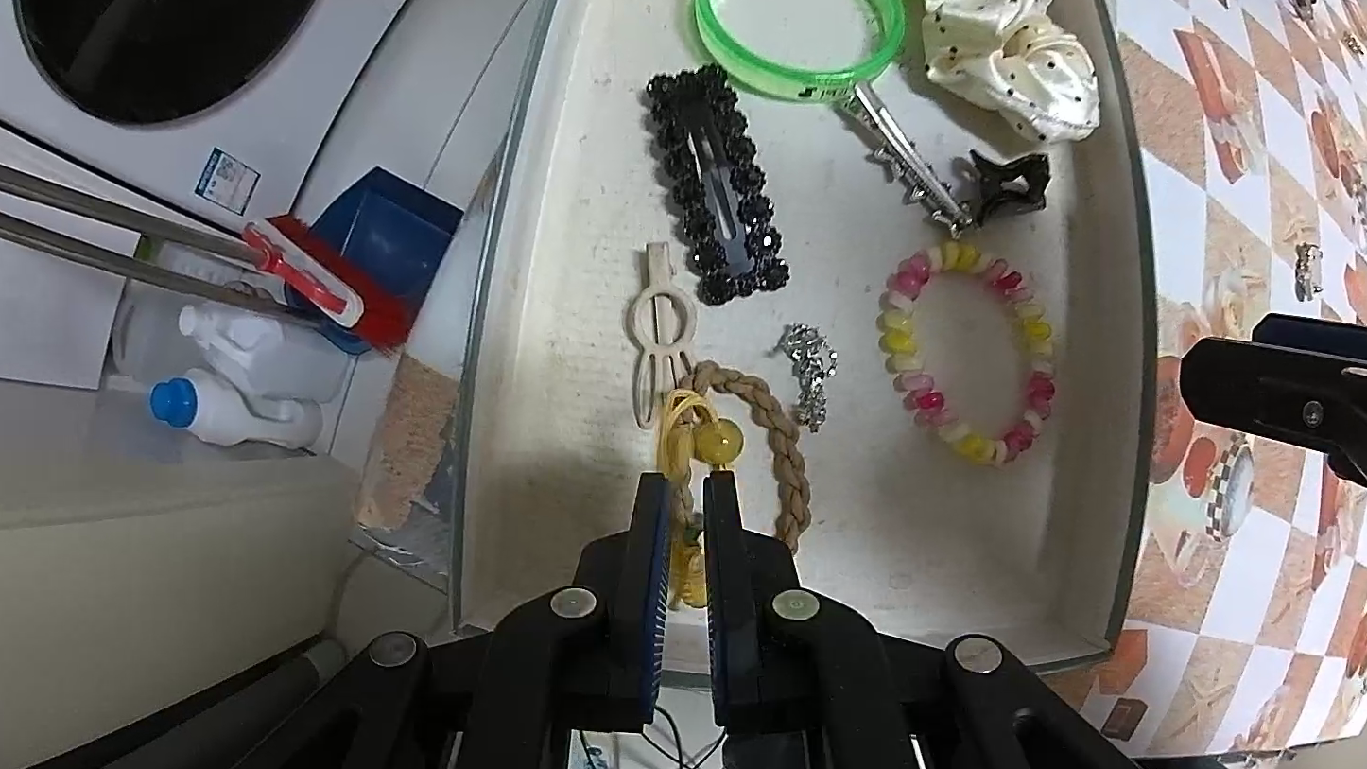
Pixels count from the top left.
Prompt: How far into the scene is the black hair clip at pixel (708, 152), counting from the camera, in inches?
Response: 7.0 in

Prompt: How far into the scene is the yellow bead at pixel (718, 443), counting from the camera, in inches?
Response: 6.7 in

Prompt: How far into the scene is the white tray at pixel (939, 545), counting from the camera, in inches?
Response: 6.8 in

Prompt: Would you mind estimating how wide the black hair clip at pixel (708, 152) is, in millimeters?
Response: 29 mm

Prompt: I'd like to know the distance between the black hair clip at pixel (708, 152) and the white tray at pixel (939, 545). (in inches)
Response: 5.9 in

